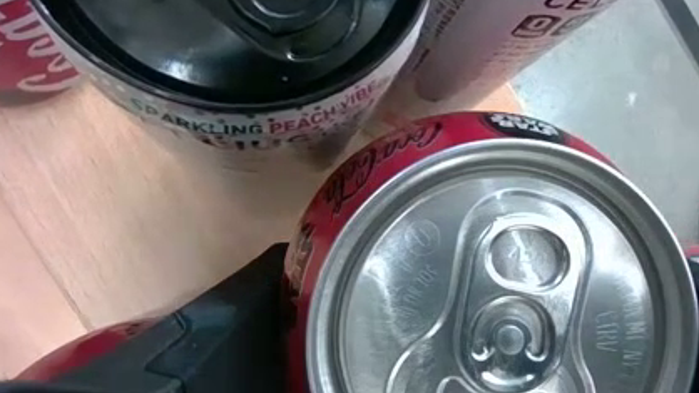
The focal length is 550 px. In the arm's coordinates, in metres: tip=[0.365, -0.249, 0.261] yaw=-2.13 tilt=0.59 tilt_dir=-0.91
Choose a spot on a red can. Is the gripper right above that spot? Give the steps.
Red can: at (505, 301)
Going straight down, the gripper lands at: (484, 273)
Offset right in the picture ~ -0.008 m, after correcting for the viewing angle (in raw pixels, the point is right of the landing spot)
Offset up in the picture ~ -0.004 m
Picture right, in the arm's axes = (cos(yaw), sin(yaw)) = (cos(-2.13), sin(-2.13)) = (-0.531, -0.848)
Picture up, in the arm's axes = (-sin(yaw), cos(yaw)) = (0.848, -0.531)
Move = offset right * picture right + offset up * picture up = -0.008 * (-0.531, -0.848) + (-0.004) * (0.848, -0.531) = (0.001, 0.009) m
Goal = tip + move = (0.365, -0.249) + (0.001, 0.009) = (0.366, -0.240) m
Length of the move = sqrt(0.001**2 + 0.009**2) = 0.009 m
Lined up (within 0.02 m)? 0.009 < 0.02, so yes
